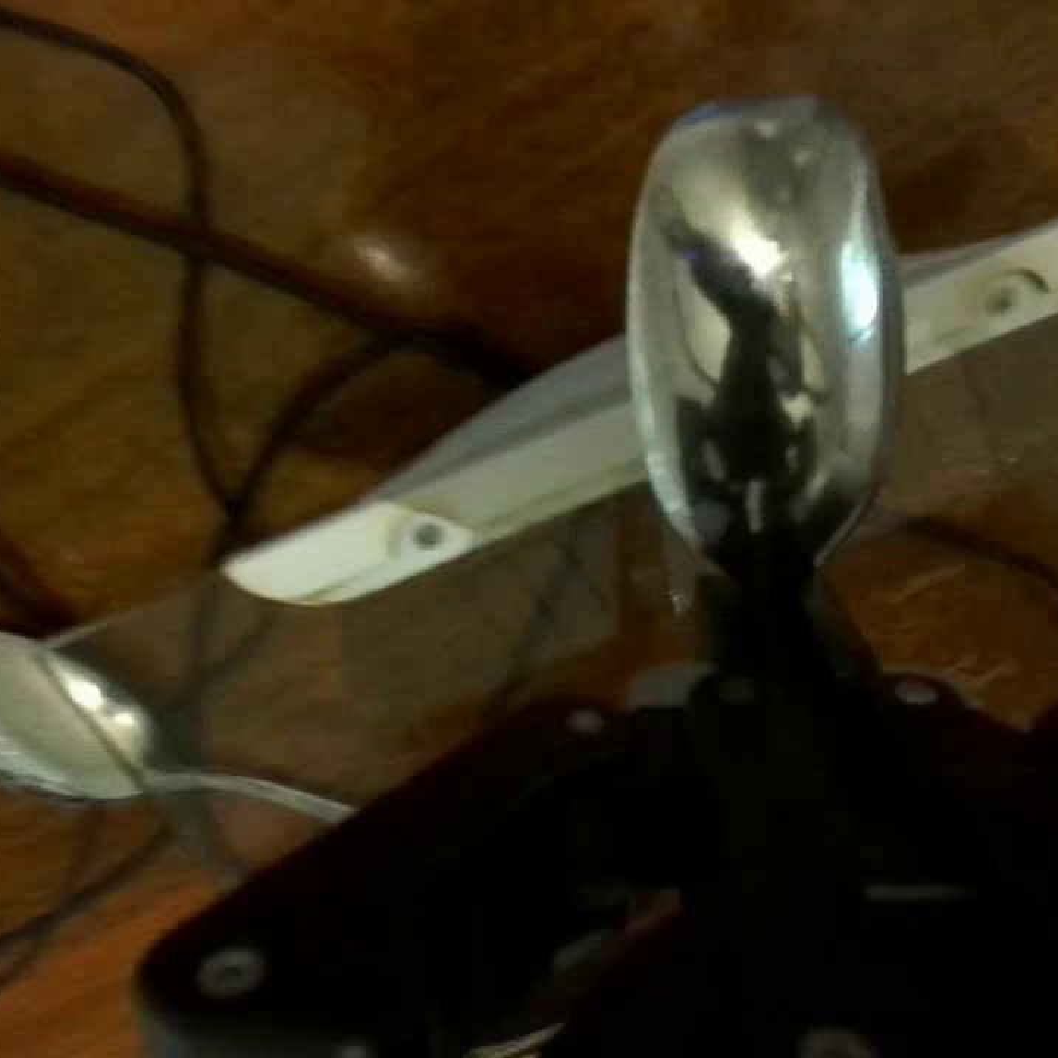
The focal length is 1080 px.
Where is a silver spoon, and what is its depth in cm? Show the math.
Location: (760, 284)
Edges: (744, 103), (784, 544)
Size in the image = √((784 − 744)² + (544 − 103)²) = 443 px
Real size ≈ 5.9 cm
Distance = focal length × real size ÷ size in the image = 1080 × 5.9 ÷ 443 = 14.4 cm
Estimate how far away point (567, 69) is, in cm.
21.6
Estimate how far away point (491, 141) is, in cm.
22.0
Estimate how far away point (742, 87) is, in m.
0.223
